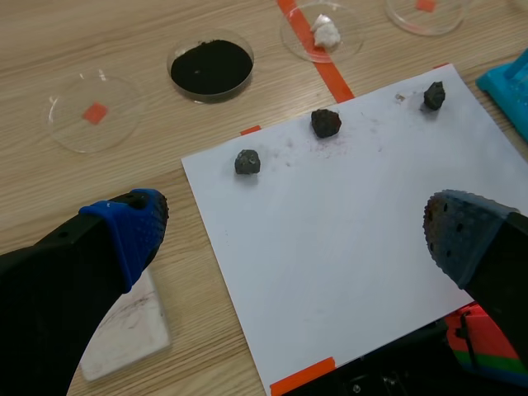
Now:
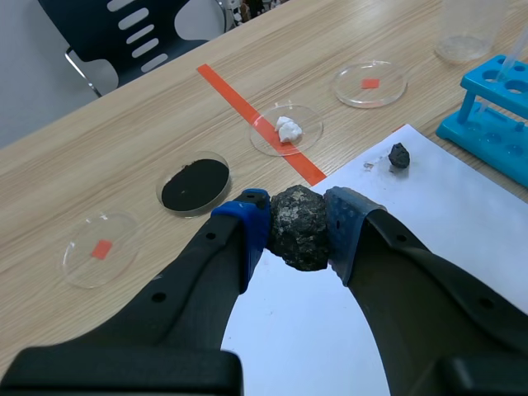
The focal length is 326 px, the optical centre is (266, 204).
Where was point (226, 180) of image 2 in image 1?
[249, 71]
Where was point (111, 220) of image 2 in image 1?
[110, 83]
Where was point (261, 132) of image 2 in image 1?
[294, 27]
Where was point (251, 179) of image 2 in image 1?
[273, 78]
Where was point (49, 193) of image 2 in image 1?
[31, 29]
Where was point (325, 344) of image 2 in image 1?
[318, 259]
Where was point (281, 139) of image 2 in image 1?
[316, 42]
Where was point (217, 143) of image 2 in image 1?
[242, 25]
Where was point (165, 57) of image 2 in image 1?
out of view
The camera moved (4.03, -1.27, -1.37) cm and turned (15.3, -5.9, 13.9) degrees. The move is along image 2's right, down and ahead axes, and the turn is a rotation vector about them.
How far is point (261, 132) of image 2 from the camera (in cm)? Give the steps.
Match in image 1: (294, 27)
Lens distortion: small
With the camera's turn undone = (294, 27) rotated by (-15.3, 5.9, -13.9) degrees = (294, 121)
Shift in x = 294 - 261 = 33 px
Pixels from centre = 294 - 266 = 28 px
Depth = (focal length * move right - pixels from centre * move ahead) / shift = (326 * 4.03 - 28 * (-1.37)) / 33 = (1313.78 - (-38.36)) / 33 = 1352.14 / 33 = 41.0 cm
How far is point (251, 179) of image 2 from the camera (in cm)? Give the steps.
Match in image 1: (273, 78)
Lens distortion: small
With the camera's turn undone = (273, 78) rotated by (-15.3, 5.9, -13.9) degrees = (287, 168)
Shift in x = 287 - 251 = 36 px
Pixels from centre = 287 - 266 = 21 px
Depth = (focal length * move right - pixels from centre * move ahead) / shift = (326 * 4.03 - 21 * (-1.37)) / 36 = (1313.78 - (-28.77)) / 36 = 1342.55 / 36 = 37.3 cm
